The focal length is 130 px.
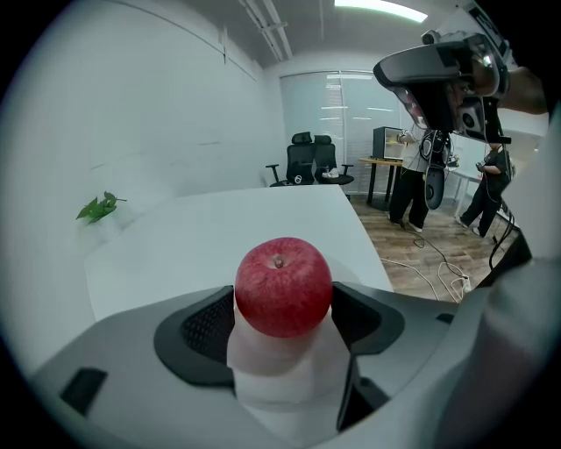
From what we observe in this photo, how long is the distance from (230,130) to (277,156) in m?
1.382

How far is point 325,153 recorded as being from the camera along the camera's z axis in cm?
200.9

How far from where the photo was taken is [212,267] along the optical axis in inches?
7.54

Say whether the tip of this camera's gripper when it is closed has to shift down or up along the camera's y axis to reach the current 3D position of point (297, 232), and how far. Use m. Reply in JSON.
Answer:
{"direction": "up", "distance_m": 0.037}

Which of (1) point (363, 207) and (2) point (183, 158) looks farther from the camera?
(1) point (363, 207)

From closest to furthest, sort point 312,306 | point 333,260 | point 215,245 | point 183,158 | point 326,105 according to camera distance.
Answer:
1. point 312,306
2. point 333,260
3. point 215,245
4. point 183,158
5. point 326,105

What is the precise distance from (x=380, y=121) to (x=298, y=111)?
4.729ft

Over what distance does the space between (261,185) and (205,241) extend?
5.546ft

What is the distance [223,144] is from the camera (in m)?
1.037

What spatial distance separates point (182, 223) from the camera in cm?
34.9

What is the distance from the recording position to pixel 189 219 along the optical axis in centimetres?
36.4

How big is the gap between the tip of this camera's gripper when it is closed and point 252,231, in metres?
0.176

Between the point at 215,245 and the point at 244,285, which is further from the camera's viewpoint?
the point at 215,245

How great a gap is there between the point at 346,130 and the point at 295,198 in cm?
236.4

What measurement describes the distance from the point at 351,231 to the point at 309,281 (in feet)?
0.648

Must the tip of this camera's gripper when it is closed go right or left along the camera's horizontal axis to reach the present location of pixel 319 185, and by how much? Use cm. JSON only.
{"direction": "right", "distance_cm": 14.0}

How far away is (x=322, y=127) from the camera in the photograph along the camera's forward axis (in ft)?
6.328

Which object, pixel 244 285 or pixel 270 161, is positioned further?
pixel 270 161

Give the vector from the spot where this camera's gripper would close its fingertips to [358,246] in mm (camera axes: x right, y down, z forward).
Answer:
(116, -17, 82)

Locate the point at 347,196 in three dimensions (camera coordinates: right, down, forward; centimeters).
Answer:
(117.3, -48.5, 218.3)

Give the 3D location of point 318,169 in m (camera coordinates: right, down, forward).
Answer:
(0.606, -0.890, 2.027)

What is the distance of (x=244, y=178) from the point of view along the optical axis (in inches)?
56.13

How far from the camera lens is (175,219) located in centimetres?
38.3

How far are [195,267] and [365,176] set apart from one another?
2.806 m

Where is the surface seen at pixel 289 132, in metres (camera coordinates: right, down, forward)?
(0.146, -1.629, 2.082)

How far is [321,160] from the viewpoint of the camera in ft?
6.669

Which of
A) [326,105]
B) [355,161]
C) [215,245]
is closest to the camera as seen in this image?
[215,245]
